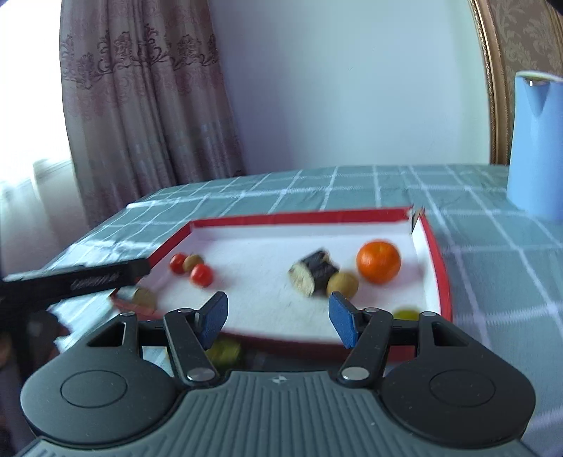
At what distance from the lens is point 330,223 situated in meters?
0.33

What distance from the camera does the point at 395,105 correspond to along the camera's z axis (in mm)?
899

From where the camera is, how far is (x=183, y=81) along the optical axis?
3.541ft

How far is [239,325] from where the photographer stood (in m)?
0.23

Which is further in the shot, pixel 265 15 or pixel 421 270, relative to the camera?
pixel 265 15

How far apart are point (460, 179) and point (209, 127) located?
3.890 ft

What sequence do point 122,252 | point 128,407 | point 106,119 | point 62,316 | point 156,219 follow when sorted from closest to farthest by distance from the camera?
1. point 128,407
2. point 62,316
3. point 122,252
4. point 156,219
5. point 106,119

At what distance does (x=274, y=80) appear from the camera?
1108 millimetres

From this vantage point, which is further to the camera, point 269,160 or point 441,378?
point 269,160

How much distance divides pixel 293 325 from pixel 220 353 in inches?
2.84

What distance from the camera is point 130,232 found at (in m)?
0.50

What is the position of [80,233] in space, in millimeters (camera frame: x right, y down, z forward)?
(-767, -7, 806)

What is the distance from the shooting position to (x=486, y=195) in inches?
14.16

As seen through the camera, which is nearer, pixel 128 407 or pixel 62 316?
pixel 128 407

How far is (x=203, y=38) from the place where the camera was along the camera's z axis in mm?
1080

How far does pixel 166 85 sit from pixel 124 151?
0.35 metres

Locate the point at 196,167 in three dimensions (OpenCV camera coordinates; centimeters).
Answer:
(-38.2, -31.3, 114.5)

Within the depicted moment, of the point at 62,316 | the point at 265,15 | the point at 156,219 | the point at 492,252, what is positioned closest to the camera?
the point at 492,252

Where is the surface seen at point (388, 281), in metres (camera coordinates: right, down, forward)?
(0.103, 0.044, 0.231)

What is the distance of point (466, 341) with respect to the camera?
0.06 meters

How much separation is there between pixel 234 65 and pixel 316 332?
138.0cm

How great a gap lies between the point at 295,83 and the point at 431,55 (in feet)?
2.06

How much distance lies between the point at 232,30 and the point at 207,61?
0.721 feet
